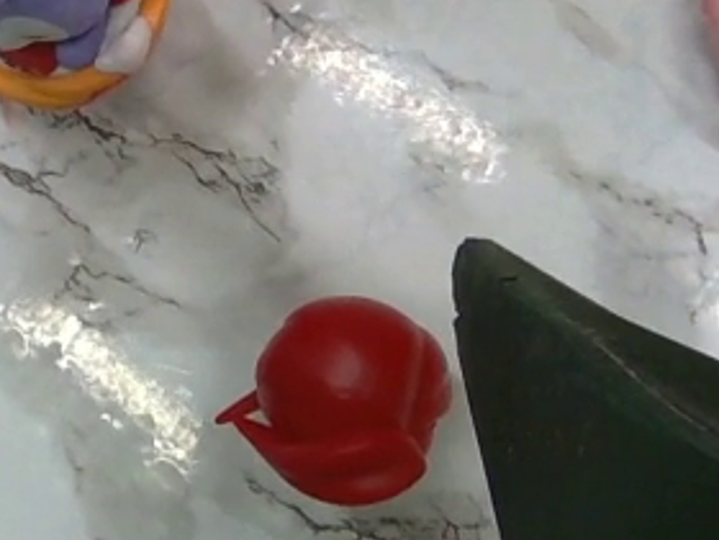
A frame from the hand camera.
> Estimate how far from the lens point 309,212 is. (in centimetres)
22.7
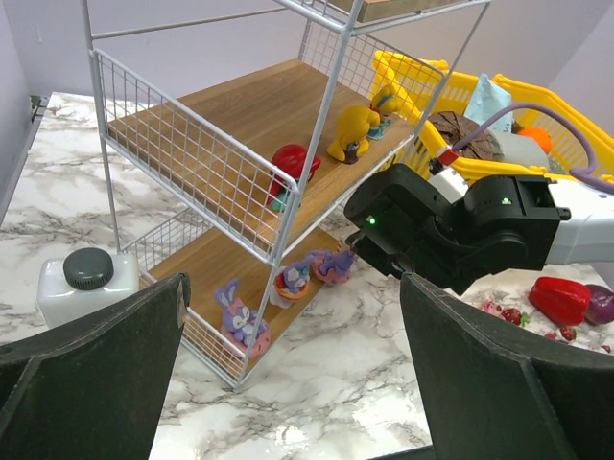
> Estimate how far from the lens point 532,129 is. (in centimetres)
77.3
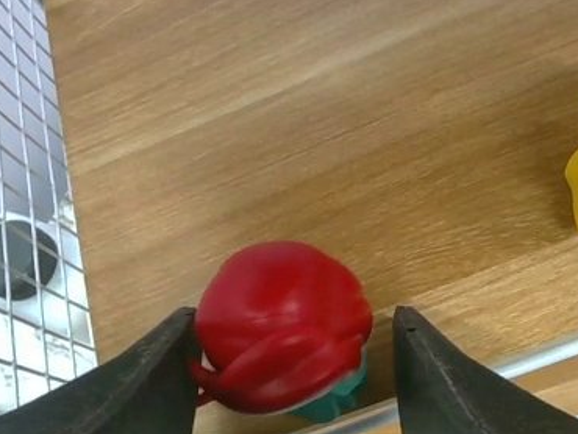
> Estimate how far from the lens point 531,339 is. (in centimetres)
14.2
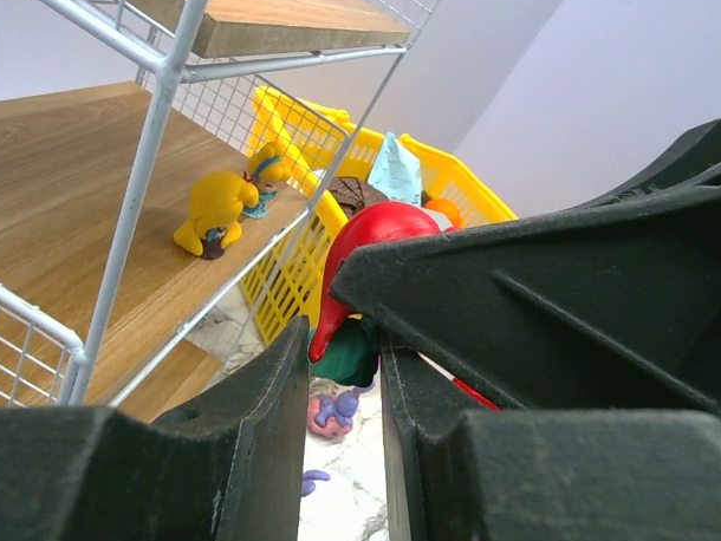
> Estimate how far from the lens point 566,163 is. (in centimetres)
91.0
